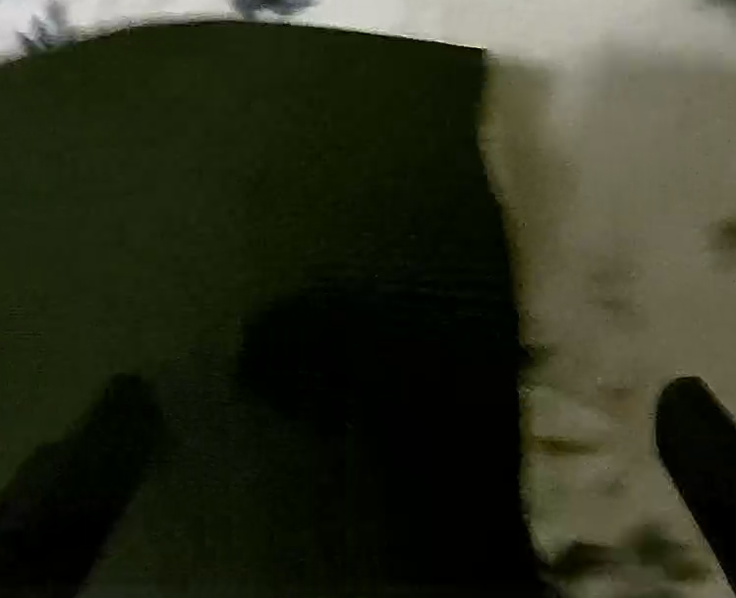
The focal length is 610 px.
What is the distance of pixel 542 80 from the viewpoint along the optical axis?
0.260 metres

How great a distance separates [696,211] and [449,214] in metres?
0.113

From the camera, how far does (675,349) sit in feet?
0.780

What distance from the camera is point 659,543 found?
9.21 inches

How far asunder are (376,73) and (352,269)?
0.098m

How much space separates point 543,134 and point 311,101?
10.9cm

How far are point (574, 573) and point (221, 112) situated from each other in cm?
26.8

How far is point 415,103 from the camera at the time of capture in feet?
0.878

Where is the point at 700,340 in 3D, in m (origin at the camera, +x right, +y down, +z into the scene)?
(0.144, 0.022, 0.235)

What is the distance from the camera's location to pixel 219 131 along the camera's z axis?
0.264 meters

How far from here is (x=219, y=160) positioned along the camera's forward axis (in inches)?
10.19

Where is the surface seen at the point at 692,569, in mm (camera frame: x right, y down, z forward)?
(146, 131, 229)

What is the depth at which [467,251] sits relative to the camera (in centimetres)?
25.6

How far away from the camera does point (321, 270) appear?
24.8 centimetres

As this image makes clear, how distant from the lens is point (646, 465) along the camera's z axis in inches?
9.39

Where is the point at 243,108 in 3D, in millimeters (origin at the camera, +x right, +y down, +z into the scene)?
(-59, -88, 268)
